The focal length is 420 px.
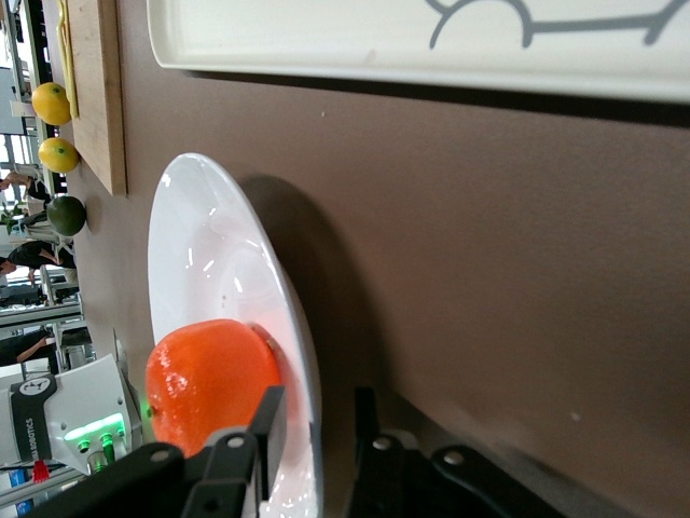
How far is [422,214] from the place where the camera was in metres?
0.13

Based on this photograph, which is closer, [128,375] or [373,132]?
[373,132]

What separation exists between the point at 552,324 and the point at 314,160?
113 mm

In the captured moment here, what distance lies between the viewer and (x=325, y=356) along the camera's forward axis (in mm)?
187

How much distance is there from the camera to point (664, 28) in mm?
75

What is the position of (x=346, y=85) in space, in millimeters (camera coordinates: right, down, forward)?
(0, -64, 153)

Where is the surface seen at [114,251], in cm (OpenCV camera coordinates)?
(-34.3, -1.3, 61.0)

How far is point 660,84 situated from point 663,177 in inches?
0.69

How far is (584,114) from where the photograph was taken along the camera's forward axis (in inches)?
3.55

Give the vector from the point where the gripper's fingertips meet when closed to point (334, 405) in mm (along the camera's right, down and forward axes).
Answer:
(5, 5, 22)

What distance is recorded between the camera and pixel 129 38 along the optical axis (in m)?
0.39

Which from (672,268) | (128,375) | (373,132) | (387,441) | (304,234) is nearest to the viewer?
(672,268)

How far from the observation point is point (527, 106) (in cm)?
10.0

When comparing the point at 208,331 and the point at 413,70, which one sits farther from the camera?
the point at 208,331

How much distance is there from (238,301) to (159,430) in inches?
3.01

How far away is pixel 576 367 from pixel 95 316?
3.468ft

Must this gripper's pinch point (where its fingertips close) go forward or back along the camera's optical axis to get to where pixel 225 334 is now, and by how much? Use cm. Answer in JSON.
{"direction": "forward", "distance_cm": 3.8}

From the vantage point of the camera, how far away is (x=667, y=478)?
8.6 cm

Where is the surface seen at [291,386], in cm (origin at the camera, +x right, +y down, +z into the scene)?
(-2.6, 5.8, 19.2)

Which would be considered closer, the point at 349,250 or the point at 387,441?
the point at 387,441

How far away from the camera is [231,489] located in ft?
0.30

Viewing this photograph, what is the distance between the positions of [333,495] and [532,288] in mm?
149

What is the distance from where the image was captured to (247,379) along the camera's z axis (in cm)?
19.0

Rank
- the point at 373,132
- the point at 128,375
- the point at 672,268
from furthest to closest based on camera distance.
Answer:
the point at 128,375 > the point at 373,132 > the point at 672,268

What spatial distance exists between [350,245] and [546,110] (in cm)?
8.4

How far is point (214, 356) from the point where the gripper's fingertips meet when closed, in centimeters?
5.9

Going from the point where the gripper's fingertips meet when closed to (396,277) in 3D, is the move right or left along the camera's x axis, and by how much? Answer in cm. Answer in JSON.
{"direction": "right", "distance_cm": 2.7}
